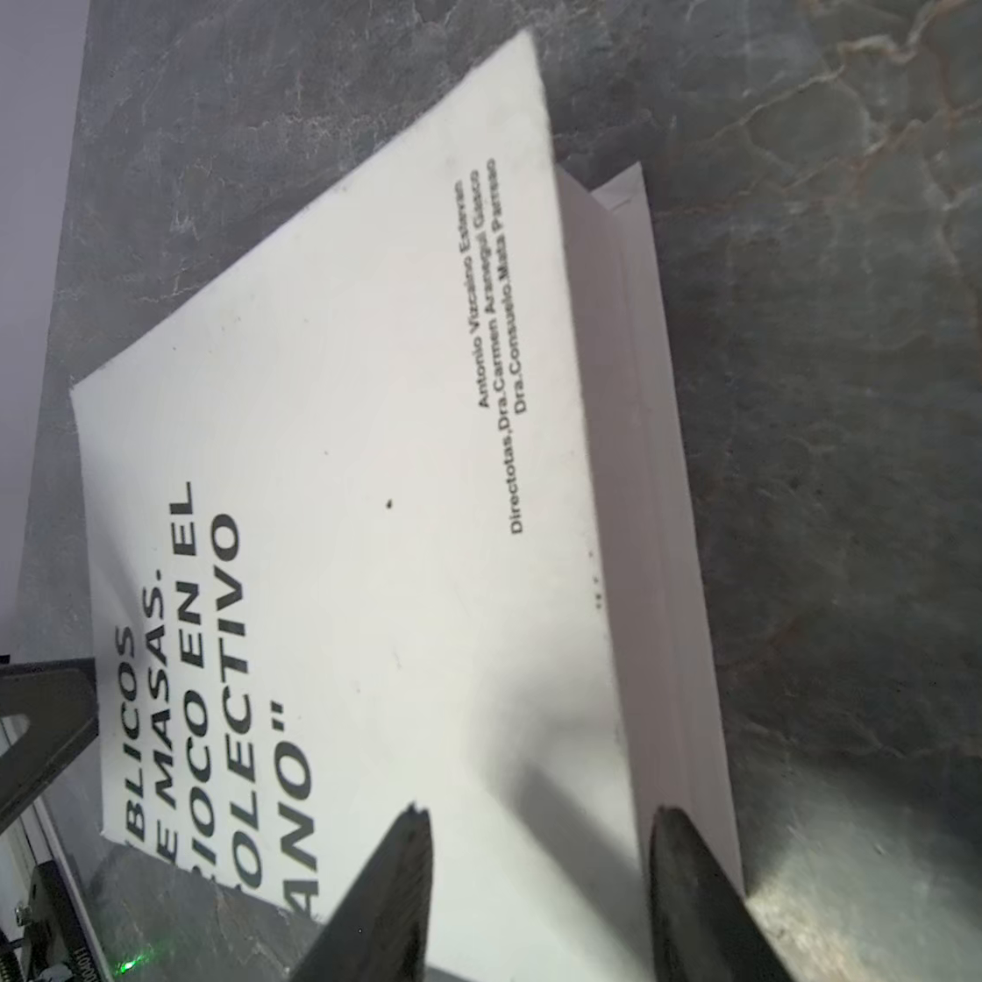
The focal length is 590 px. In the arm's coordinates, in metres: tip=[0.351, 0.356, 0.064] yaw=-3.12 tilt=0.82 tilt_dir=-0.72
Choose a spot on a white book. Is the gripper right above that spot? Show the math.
White book: pixel (397, 594)
Where the gripper would land: (550, 831)
Gap right in the image ≈ -0.037 m
Gap up in the image ≈ 0.035 m
Image right, in the arm's axes = (cos(yaw), sin(yaw)) = (cos(-3.12), sin(-3.12)) = (-1.000, -0.022)
Image up, in the arm's axes = (-sin(yaw), cos(yaw)) = (0.022, -1.000)
Move = gap right × image right + gap up × image up = -0.037 × (-1.000, -0.022) + 0.035 × (0.022, -1.000) = (0.038, -0.034) m
Target = tip + move = (0.351, 0.356) + (0.038, -0.034) = (0.389, 0.322) m
Length of the move = √(0.038² + (-0.034)²) = 0.051 m
Lined up (within 0.02 m)? 0.051 ≥ 0.02, so no
